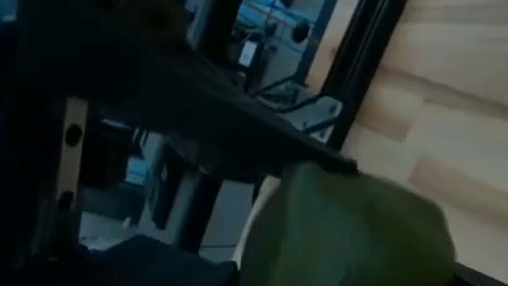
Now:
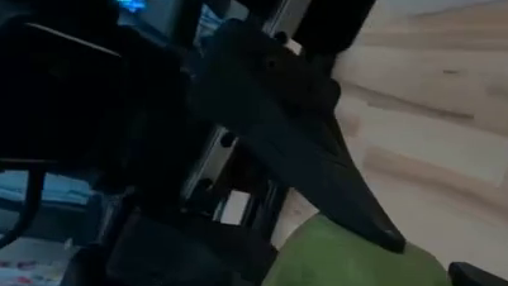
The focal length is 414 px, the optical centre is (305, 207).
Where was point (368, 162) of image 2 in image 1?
[420, 178]
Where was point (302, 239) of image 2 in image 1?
moved
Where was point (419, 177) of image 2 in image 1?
[491, 211]
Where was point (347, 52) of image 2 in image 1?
[405, 29]
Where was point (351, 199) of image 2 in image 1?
moved
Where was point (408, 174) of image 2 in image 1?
[474, 203]
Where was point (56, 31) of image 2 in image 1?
out of view
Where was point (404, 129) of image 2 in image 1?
[474, 138]
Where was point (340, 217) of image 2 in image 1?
moved
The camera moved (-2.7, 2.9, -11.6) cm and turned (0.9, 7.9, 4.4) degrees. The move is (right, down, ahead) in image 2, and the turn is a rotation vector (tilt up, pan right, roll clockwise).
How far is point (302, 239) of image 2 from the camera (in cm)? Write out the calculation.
Same point in image 1: it moved, so can't triangulate
Estimated depth ≈ 11.1 cm
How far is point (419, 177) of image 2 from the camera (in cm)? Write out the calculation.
Same point in image 1: (491, 211)
Lens distortion: small
With the camera's turn undone = (491, 211) rotated by (-0.9, -7.9, -4.4) degrees = (426, 206)
Disparity in y = 206 − 177 = 29 px
Pixels from centre = 206 − 207 = -1 px
Depth = (focal length × move down − pixels from centre × move ahead) ÷ disparity = (414 × 2.9 − (-1) × (-11.6)) ÷ 29 = (1200.6 − 11.6) ÷ 29 = 1189 ÷ 29 = 41.0 cm
